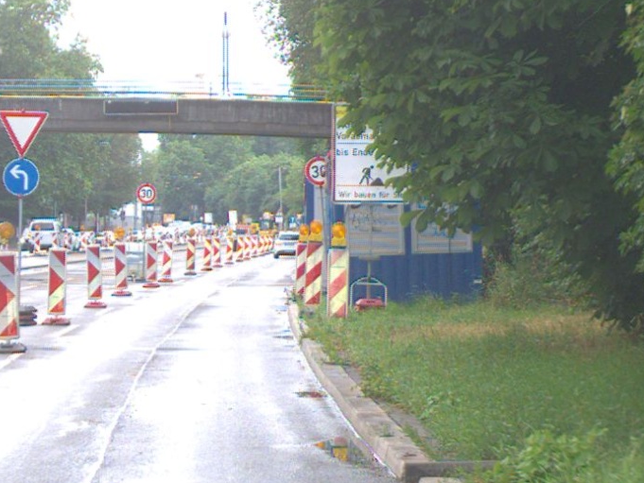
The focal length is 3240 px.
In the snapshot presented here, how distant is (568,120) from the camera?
27561mm

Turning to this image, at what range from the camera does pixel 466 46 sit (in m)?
28.5

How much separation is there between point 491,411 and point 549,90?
6.60m

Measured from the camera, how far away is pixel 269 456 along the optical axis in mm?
21521

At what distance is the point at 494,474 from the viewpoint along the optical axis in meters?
17.4

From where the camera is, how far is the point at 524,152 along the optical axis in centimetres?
2773

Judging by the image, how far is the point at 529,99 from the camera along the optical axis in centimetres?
2770

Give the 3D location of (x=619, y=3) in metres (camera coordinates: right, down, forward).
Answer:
(2.38, -1.89, 26.05)

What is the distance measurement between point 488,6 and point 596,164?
83.9 inches

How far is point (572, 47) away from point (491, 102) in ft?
8.36

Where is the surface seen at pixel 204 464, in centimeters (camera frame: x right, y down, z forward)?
(-74, 141, 2051)

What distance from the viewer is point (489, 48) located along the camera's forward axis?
27927 millimetres

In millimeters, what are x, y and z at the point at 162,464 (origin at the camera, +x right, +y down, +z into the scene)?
(-1012, 1407, 20517)

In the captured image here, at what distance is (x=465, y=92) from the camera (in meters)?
29.6

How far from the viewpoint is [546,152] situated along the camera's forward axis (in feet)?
91.2
